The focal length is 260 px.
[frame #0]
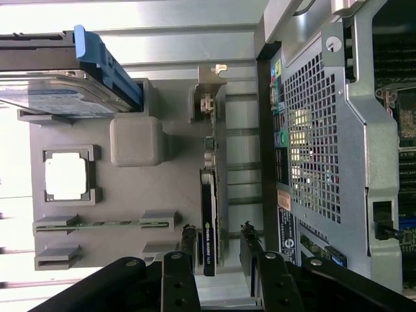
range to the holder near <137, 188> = 28.7 cm
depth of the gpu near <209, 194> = 21.3 cm
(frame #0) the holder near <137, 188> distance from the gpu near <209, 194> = 11.0 cm
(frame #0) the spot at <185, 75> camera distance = 29.2 cm
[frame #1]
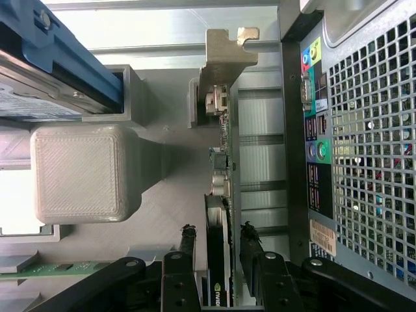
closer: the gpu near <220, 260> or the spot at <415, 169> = the spot at <415, 169>
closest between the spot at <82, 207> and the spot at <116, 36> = the spot at <82, 207>
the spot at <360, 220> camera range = 13.9 cm
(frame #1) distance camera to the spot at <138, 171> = 8.1 cm
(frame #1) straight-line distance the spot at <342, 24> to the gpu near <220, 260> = 15.6 cm
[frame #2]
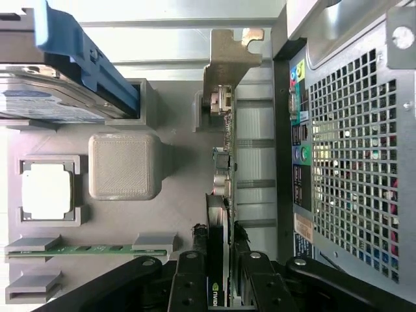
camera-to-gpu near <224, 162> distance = 15.0 cm
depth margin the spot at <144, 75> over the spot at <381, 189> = 12.8 cm
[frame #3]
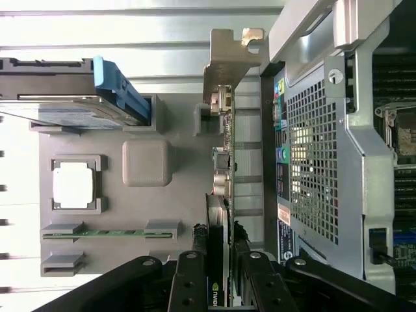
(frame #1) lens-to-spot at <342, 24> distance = 15.3 cm
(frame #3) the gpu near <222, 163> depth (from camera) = 15.1 cm
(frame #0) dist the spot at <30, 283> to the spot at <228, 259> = 23.1 cm
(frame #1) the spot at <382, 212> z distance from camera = 12.1 cm
